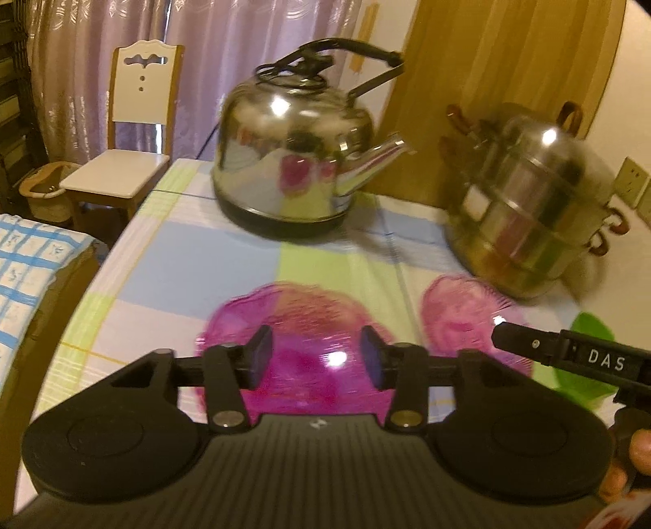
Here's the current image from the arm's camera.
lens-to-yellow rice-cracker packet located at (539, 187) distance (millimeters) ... not in the image
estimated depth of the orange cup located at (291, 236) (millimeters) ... not in this picture
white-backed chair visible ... yes
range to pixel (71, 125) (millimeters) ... 1170
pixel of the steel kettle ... (293, 163)
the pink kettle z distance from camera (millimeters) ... not in this picture
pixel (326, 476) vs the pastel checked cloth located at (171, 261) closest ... pixel (326, 476)
